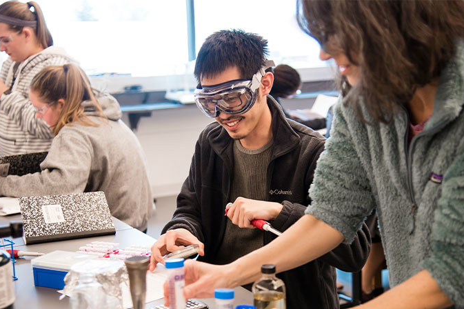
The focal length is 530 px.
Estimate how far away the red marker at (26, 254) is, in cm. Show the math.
Edges: (6, 251), (43, 254)
Actual size across the line of sight: about 12.5 cm
Apparent size = sqrt((43 - 6)^2 + (254 - 251)^2) = 37 px
Distance = focal length * actual size / apparent size = 530 * 12.5 / 37 = 179.1 cm
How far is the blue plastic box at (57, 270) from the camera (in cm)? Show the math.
Edges: (34, 284), (97, 257)
Actual size across the line of sight: about 19.7 cm
Apparent size = sqrt((97 - 34)^2 + (284 - 257)^2) = 69 px
Distance = focal length * actual size / apparent size = 530 * 19.7 / 69 = 151.3 cm
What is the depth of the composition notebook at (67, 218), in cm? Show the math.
Edges: (22, 221), (110, 211)
Actual size across the line of sight: about 33.2 cm
Apparent size = sqrt((110 - 22)^2 + (221 - 211)^2) = 89 px
Distance = focal length * actual size / apparent size = 530 * 33.2 / 89 = 197.7 cm
